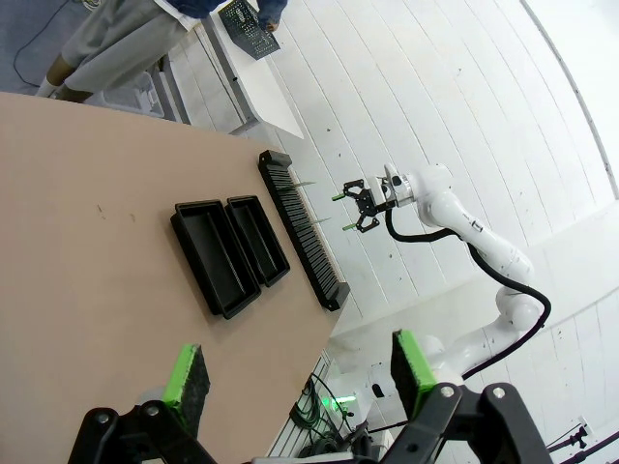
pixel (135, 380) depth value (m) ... 0.34
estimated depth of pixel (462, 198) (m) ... 1.91
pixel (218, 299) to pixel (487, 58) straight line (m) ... 2.12
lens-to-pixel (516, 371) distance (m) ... 1.92
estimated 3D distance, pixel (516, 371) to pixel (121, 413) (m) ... 2.37
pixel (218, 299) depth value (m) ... 0.51
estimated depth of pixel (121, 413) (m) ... 0.30
